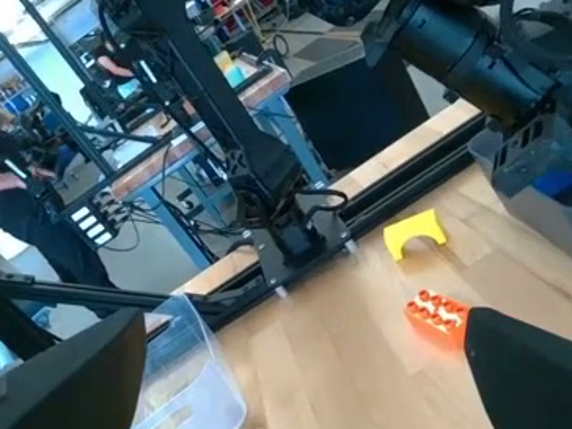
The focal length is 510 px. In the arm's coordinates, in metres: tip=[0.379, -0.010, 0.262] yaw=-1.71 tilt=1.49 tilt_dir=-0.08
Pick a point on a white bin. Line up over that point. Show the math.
White bin: at (192, 404)
Where the gripper would land: below the picture
Error right in the picture ≈ -0.230 m
Error up in the picture ≈ 0.273 m
Picture right, in the arm's axes = (cos(yaw), sin(yaw)) = (cos(-1.71), sin(-1.71)) = (-0.139, -0.990)
Picture up, in the arm's axes = (-sin(yaw), cos(yaw)) = (0.990, -0.139)
Move = error right × picture right + error up × picture up = -0.230 × (-0.139, -0.990) + 0.273 × (0.990, -0.139) = (0.302, 0.190) m
Target = tip + move = (0.379, -0.010) + (0.302, 0.190) = (0.681, 0.180) m
Distance to move = √(0.302² + 0.190²) = 0.357 m
Lined up already (within 0.02 m)? 0.357 ≥ 0.02, so no
